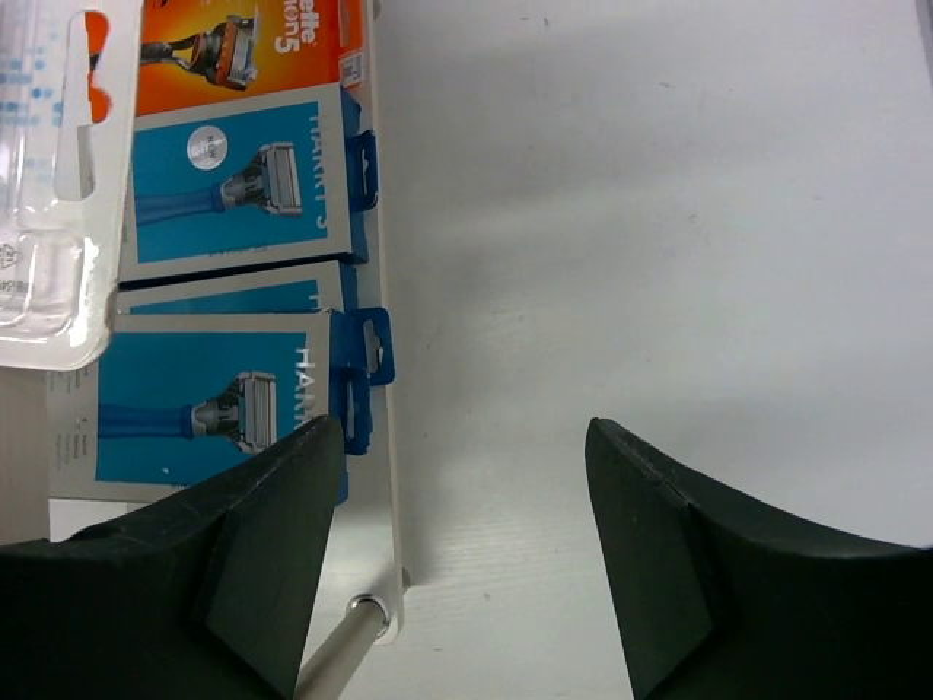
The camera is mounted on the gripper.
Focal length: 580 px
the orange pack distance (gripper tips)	36.4cm.
